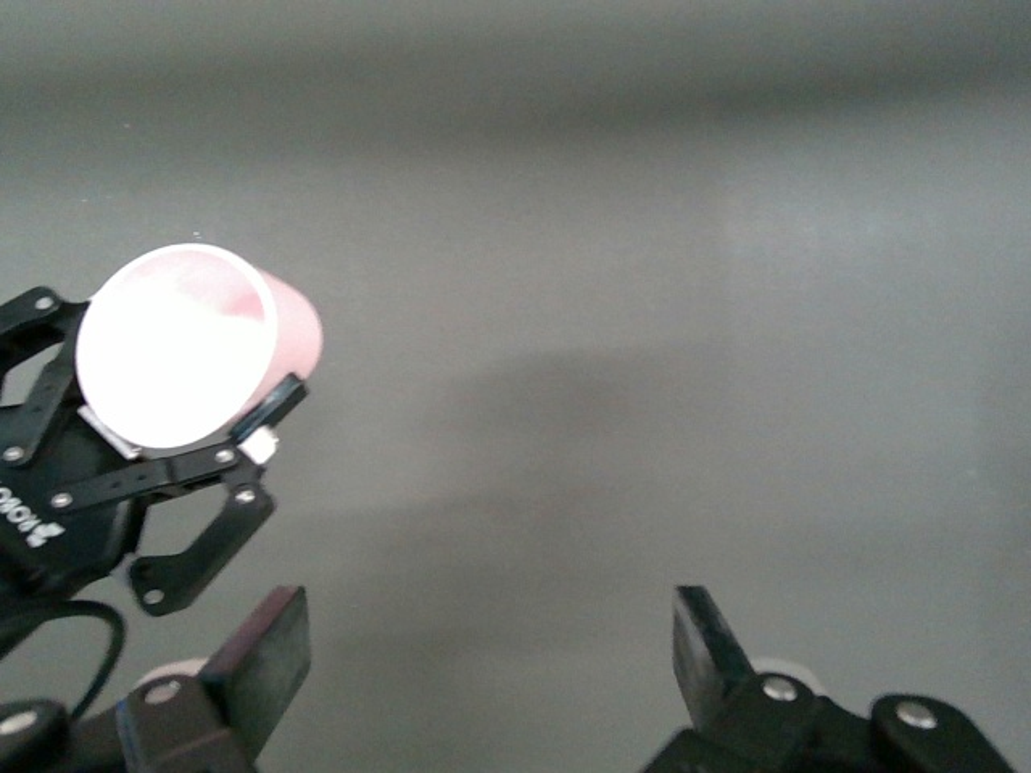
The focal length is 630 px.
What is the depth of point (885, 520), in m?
0.532
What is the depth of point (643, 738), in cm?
55.7
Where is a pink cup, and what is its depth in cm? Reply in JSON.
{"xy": [190, 334], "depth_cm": 27.8}
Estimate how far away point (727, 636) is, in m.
0.124
